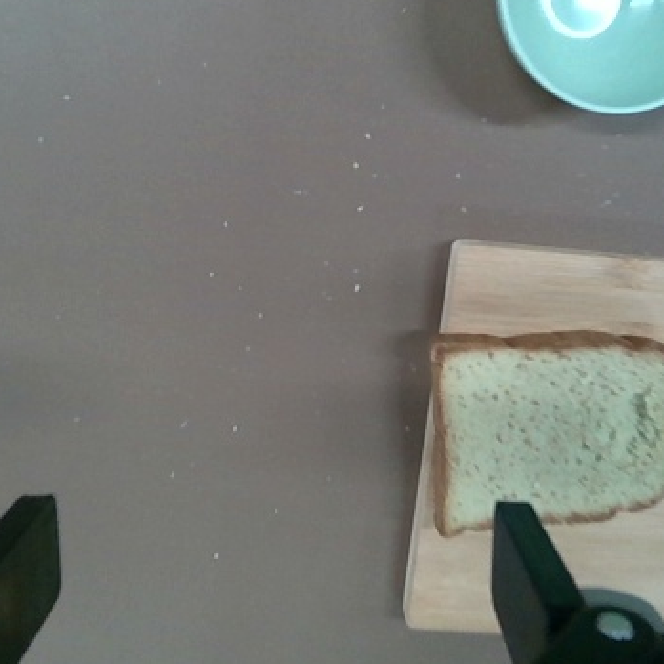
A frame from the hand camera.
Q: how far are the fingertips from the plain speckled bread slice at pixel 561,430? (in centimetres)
Roughly 27.7 cm
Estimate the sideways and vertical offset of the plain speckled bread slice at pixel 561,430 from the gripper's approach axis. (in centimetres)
Right: 13.9 cm; down: 6.6 cm
